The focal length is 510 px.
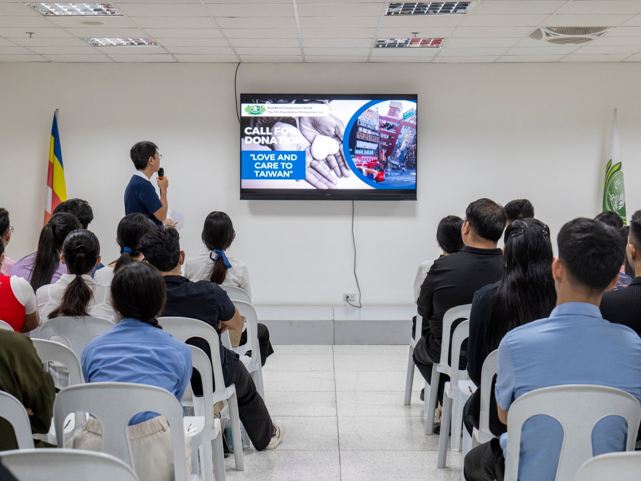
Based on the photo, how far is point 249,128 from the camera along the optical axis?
522 centimetres

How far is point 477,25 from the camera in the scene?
4102 millimetres

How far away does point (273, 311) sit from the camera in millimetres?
5195

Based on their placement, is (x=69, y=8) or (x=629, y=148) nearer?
(x=69, y=8)

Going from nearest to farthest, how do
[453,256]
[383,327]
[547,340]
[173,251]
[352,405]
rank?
[547,340] → [173,251] → [453,256] → [352,405] → [383,327]

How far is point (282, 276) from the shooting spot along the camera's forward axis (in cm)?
552

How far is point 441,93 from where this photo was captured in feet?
17.4

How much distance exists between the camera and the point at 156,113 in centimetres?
533

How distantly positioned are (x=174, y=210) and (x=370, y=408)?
9.82 feet

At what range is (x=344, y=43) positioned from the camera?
458 cm

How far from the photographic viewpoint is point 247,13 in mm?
3844

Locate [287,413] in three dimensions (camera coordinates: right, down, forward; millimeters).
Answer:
(-211, 1093, 3234)

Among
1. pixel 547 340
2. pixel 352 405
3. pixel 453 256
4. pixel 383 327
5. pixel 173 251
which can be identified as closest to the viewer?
pixel 547 340

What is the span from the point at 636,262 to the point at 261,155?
3905 millimetres

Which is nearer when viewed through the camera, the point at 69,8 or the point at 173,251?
the point at 173,251

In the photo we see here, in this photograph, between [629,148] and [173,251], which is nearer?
[173,251]

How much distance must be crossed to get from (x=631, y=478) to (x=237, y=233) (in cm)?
470

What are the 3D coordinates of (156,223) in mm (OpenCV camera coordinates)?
(-1296, -136, 4051)

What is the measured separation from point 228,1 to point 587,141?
390 cm

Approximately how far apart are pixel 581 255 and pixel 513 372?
1.16 ft

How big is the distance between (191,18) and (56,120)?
223 centimetres

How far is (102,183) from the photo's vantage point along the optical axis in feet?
17.7

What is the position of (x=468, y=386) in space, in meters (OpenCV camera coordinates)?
(0.69, 0.68, 2.39)
